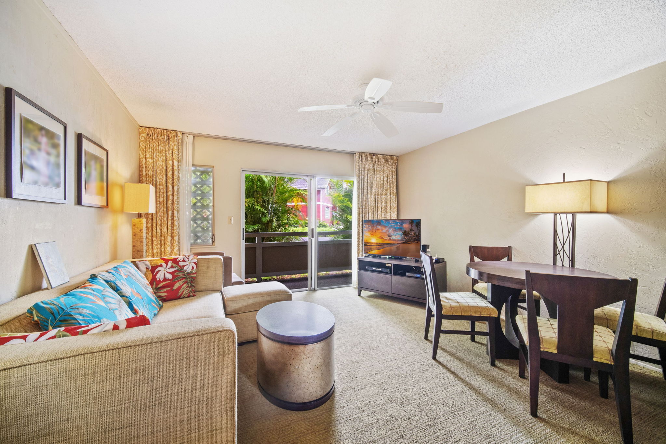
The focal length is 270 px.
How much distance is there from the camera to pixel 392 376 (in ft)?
6.63

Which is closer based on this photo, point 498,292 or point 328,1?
point 328,1

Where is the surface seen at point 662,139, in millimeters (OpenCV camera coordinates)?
(2597, -648, 2129)

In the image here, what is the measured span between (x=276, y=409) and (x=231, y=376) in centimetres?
85

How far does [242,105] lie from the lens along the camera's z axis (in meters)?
2.91

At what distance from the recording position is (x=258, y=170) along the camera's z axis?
14.1ft

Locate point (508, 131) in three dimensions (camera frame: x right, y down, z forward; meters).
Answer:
(2.11, -1.08, 3.25)

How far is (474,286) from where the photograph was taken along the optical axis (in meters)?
3.00

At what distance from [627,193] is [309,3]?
2936 millimetres

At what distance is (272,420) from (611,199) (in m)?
3.24

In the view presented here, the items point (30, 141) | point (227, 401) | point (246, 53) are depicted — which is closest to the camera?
point (227, 401)

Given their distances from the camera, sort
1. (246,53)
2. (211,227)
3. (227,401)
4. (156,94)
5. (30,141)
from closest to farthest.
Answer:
(227,401) → (30,141) → (246,53) → (156,94) → (211,227)

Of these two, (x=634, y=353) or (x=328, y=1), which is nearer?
(x=328, y=1)

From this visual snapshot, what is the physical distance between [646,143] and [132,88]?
14.8 feet

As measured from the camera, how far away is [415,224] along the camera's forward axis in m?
4.06

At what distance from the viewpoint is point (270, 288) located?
2.75m

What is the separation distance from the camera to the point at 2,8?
1262 mm

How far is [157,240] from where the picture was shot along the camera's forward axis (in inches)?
143

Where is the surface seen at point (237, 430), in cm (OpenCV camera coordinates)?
(-53, 116, 150)

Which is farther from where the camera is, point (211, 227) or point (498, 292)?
point (211, 227)

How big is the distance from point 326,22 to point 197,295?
8.05ft

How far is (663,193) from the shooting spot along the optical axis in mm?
2129

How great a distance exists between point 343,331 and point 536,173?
2.73 m
